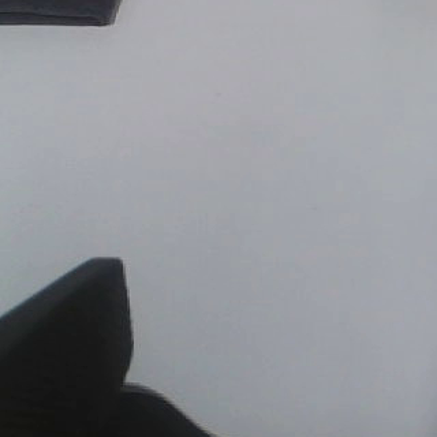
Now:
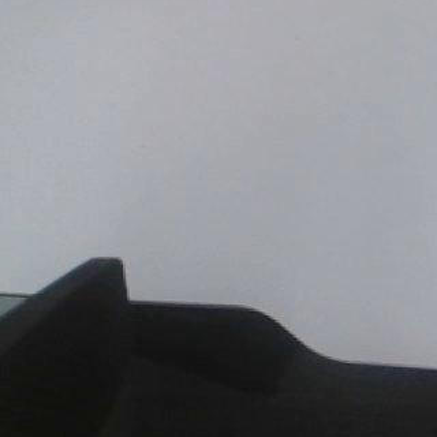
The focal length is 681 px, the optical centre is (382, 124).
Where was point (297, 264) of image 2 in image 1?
[200, 331]
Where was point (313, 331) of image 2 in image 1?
[213, 409]
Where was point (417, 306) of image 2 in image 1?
[336, 377]
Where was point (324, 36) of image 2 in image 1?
[247, 91]
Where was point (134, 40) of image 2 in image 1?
[40, 94]
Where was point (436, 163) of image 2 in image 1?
[362, 219]
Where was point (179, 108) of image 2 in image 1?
[81, 163]
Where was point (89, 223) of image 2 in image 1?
out of view
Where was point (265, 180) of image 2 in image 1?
[171, 239]
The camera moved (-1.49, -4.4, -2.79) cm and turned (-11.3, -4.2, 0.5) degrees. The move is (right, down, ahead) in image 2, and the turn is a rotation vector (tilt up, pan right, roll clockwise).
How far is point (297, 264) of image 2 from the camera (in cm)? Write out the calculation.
Match in image 1: (200, 331)
Lens distortion: small
Corrected for the turn = (200, 331) rotated by (11.3, 4.2, -0.5) degrees = (260, 190)
Shift in y = 190 - 264 = -74 px
Pixels from centre = 190 - 124 = 66 px
Depth = (focal length * move down - pixels from centre * move ahead) / shift = (681 * (-4.4) - 66 * (-2.79)) / (-74) = (-2996.4 - (-184.14)) / (-74) = -2812.26 / (-74) = 38.0 cm
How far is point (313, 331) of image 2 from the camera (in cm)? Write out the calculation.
Match in image 1: (213, 409)
Lens distortion: small
Corrected for the turn = (213, 409) rotated by (11.3, 4.2, -0.5) degrees = (275, 260)
Shift in y = 260 - 331 = -71 px
Pixels from centre = 260 - 124 = 136 px
Depth = (focal length * move down - pixels from centre * move ahead) / shift = (681 * (-4.4) - 136 * (-2.79)) / (-71) = (-2996.4 - (-379.44)) / (-71) = -2616.96 / (-71) = 36.9 cm
